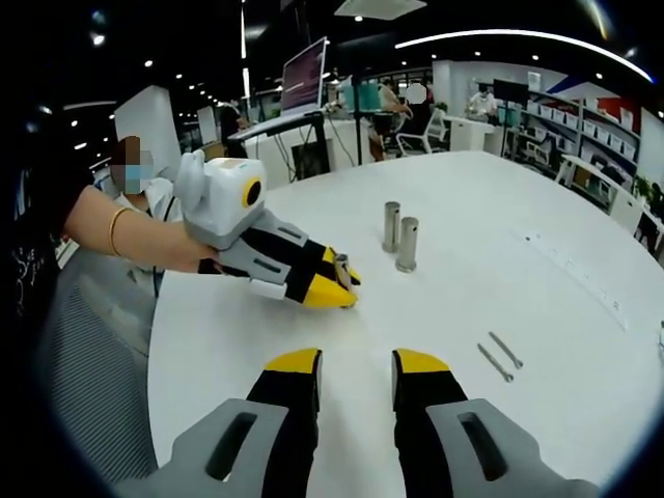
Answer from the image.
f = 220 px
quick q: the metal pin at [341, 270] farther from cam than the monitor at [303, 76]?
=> No.
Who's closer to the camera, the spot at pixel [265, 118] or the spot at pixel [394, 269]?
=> spot at pixel [394, 269]
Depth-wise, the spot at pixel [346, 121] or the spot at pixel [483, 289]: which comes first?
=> spot at pixel [483, 289]
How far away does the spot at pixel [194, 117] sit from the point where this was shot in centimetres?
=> 335
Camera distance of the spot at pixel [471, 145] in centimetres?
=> 259
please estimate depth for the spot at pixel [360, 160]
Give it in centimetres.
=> 181
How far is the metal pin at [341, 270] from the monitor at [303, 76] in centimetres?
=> 68
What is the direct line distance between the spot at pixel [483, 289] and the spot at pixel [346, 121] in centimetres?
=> 203
